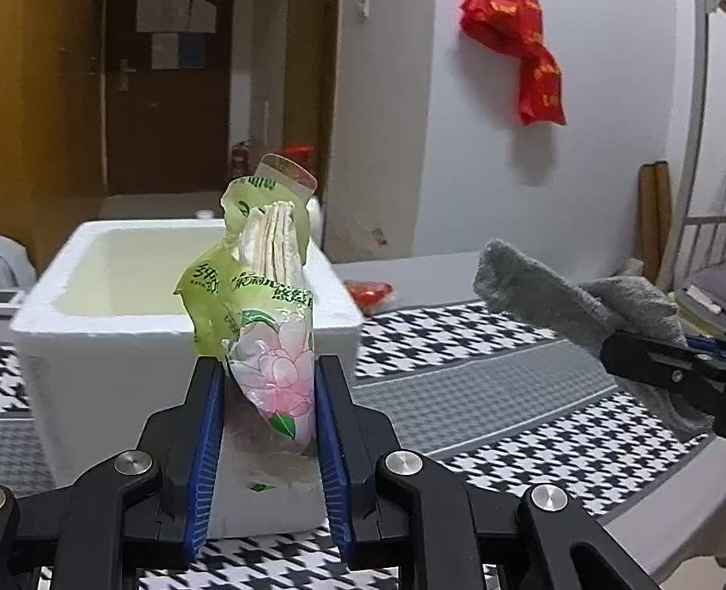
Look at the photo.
Prompt: Let me know the depth of point (176, 524). Roughly is fine.
Response: Close to 7 centimeters.

Prompt: Let me know the depth of point (564, 451). Roughly is fine.
Response: Close to 40 centimeters.

Prompt: Let me know the depth of point (197, 525). Roughly is fine.
Response: Close to 7 centimeters.

Prompt: Let me know the depth of point (96, 254). Roughly is fine.
Response: Close to 31 centimeters.

Prompt: Let me know the depth of point (484, 348). Roughly is fine.
Response: Close to 56 centimeters.

Prompt: Let me know the depth of point (24, 39). Roughly is fine.
Response: Close to 100 centimeters.

Prompt: Quick sanity check: point (146, 218) more than 700 centimeters out from the camera? Yes or no?
Response: no

